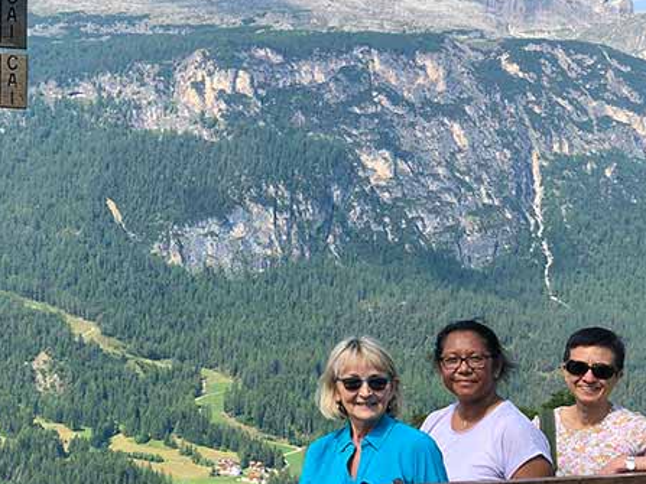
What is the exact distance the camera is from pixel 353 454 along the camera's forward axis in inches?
311

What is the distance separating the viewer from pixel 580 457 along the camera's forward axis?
31.5 feet

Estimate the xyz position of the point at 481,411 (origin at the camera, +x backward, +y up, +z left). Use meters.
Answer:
(-9.06, -1.14, -1.07)

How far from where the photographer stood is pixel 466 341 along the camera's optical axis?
897cm

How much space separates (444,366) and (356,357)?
3.98 feet

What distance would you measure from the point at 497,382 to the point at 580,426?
1082mm

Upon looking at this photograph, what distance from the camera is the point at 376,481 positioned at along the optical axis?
25.3 feet

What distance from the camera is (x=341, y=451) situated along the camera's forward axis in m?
7.91

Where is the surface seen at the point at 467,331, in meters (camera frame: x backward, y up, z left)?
(-9.06, -0.61, -0.97)

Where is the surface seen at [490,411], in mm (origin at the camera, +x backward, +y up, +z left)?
(-9029, -1138, -1125)

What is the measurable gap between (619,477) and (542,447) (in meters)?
0.56

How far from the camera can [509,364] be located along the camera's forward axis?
9.02 meters

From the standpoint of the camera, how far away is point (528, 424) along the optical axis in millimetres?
8916

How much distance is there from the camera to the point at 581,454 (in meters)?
9.59

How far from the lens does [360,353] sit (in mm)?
7964

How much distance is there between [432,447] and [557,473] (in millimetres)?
2142

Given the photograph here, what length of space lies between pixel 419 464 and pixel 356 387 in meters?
0.58

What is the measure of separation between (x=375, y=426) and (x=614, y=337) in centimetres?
256
